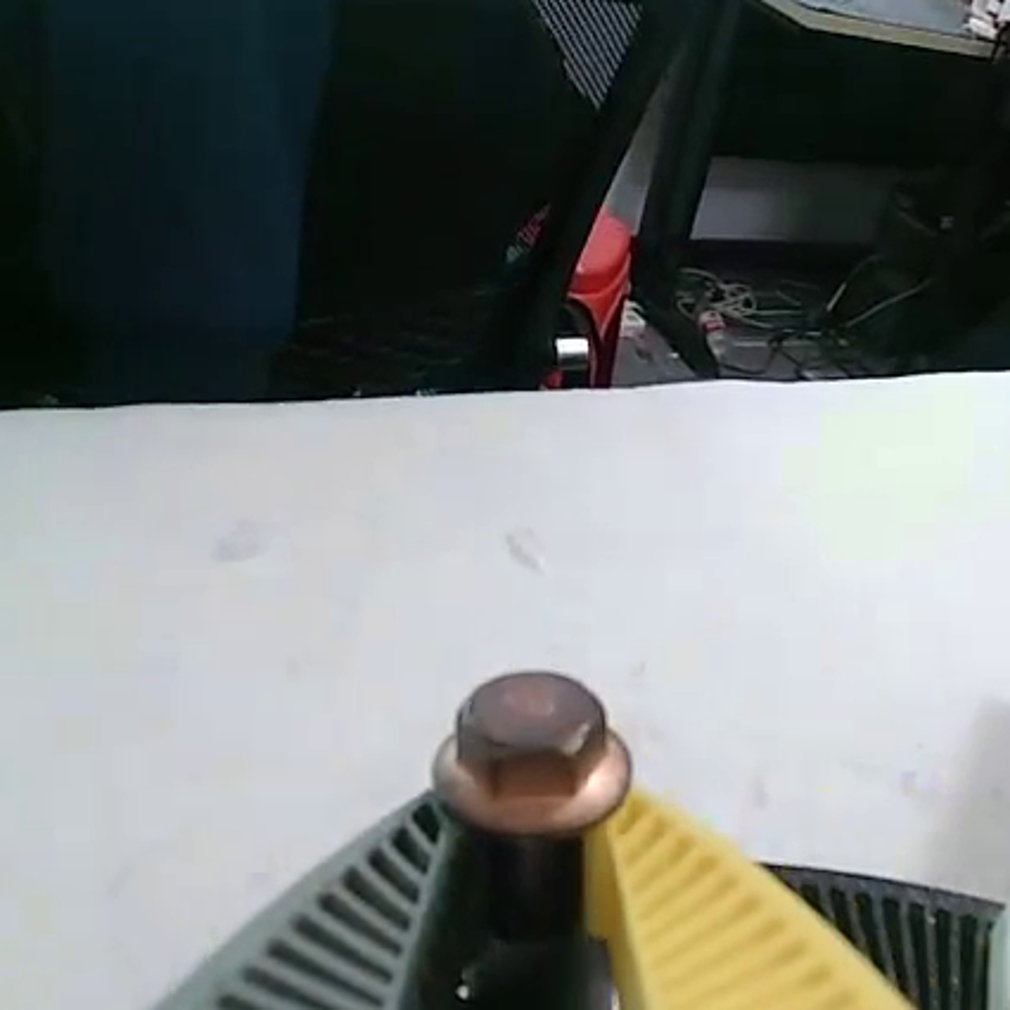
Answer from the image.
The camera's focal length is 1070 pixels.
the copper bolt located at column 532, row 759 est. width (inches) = 0.8
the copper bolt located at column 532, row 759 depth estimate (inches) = 4.4
